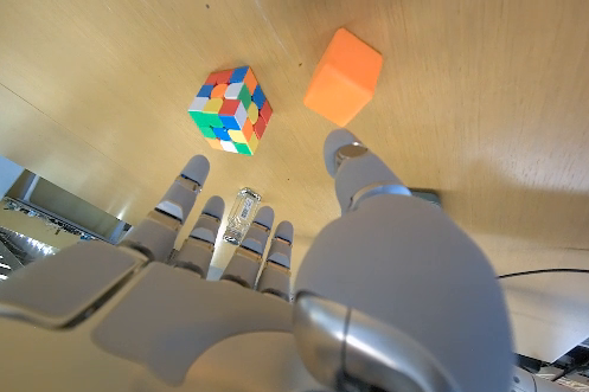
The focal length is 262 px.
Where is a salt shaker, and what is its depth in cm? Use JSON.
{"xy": [246, 211], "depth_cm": 49.9}
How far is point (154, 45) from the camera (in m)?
0.286
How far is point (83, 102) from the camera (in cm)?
44.3
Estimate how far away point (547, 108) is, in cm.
20.5
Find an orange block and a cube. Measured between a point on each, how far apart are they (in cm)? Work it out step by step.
Orange block: at (341, 76), depth ≈ 19.3 cm
Cube: at (230, 109), depth ≈ 25.1 cm
Gap in the image plane ≈ 9.2 cm
Depth gap = 25.1 - 19.3 = 5.8 cm
Distance = √(gap in the image plane² + depth gap²) = √(9.2² + 5.8²) = 10.9 cm
